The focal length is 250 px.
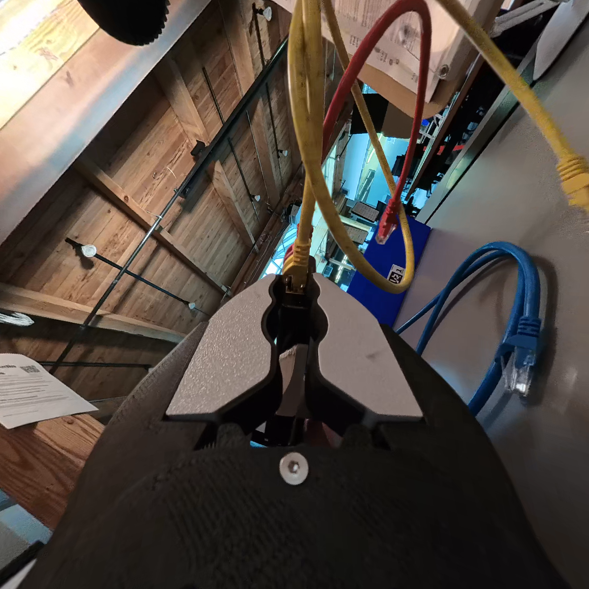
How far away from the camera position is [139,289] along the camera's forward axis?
350.2 centimetres

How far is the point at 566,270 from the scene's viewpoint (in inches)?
5.21

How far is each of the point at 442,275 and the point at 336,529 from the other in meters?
0.341

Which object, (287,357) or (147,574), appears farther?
(287,357)

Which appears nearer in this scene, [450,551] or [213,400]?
[450,551]

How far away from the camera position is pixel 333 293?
111 millimetres

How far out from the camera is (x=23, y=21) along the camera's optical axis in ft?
4.284

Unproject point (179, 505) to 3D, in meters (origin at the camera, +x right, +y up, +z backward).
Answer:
(-0.021, -0.038, -0.045)

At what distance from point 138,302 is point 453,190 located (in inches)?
159.08

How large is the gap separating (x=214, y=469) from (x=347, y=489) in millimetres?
26

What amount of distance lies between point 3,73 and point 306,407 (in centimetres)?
229.1

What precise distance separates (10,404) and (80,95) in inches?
74.93

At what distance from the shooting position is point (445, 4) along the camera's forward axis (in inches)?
4.81

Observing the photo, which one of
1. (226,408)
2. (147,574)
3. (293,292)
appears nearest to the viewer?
(147,574)

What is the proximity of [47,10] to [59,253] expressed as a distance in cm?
179.0

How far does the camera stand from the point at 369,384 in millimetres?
71

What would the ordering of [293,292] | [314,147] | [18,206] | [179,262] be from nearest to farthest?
[314,147] < [293,292] < [18,206] < [179,262]

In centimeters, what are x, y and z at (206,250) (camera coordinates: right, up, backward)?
(-161.7, 81.6, -457.4)

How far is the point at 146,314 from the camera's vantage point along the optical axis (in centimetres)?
384.6

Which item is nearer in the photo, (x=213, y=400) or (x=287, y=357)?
(x=213, y=400)

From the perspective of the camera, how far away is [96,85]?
5.422ft

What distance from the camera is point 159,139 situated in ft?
9.280

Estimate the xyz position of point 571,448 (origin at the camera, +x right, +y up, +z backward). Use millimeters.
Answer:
(103, -58, -93)
